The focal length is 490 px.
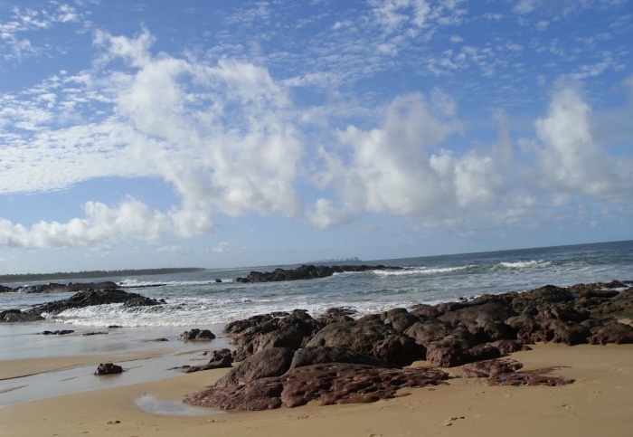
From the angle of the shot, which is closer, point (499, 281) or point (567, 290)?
point (567, 290)

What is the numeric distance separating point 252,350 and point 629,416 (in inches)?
308

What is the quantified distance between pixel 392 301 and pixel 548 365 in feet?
48.9

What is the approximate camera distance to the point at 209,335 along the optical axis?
1599 cm

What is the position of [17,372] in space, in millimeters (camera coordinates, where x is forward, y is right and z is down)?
(11859, -7201, 3704)

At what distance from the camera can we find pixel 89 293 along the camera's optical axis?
35.9 meters

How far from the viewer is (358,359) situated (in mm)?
8500

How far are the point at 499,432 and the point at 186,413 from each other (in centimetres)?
435

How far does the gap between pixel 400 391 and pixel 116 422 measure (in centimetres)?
402

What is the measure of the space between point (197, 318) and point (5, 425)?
1504 centimetres

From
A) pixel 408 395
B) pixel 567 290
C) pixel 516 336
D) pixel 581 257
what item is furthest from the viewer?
pixel 581 257

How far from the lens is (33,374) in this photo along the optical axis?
11.6 m

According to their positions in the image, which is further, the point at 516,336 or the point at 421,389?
the point at 516,336

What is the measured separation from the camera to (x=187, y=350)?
13.9 m

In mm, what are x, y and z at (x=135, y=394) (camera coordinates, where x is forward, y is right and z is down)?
(8758, -3226, 3121)

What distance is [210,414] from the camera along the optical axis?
701 centimetres

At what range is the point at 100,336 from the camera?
18719 millimetres

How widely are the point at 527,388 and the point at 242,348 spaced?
6.78 meters

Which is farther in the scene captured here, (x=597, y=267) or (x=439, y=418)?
(x=597, y=267)

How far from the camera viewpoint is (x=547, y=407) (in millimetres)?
5910

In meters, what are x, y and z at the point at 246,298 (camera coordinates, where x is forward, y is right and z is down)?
(33.19, -4.73, 5.37)

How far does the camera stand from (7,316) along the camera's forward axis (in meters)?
29.4

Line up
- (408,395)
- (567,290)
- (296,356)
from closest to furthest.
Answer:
(408,395) → (296,356) → (567,290)
